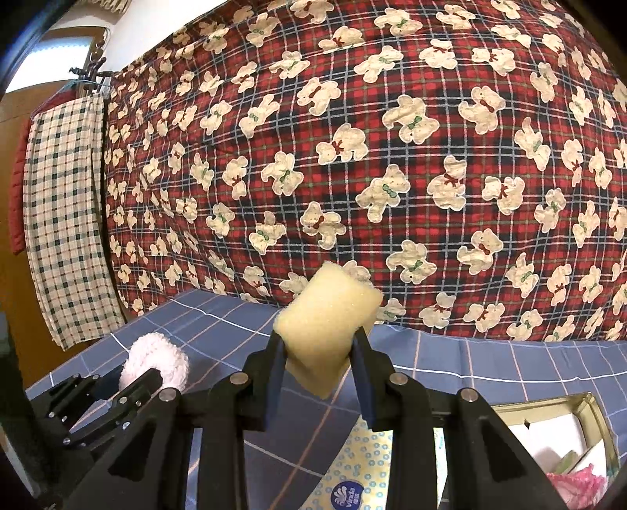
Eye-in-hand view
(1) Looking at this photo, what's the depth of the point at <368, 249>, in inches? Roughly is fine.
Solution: Approximately 14 inches.
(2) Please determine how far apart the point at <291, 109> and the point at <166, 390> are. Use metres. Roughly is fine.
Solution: They're about 0.38 metres apart.
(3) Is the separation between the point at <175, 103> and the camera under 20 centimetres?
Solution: nope
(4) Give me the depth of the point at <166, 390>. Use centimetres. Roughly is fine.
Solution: Roughly 6 centimetres from the viewpoint.
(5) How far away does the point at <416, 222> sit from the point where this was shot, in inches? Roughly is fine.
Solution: It's 12 inches away.
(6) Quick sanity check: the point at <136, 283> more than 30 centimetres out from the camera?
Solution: yep
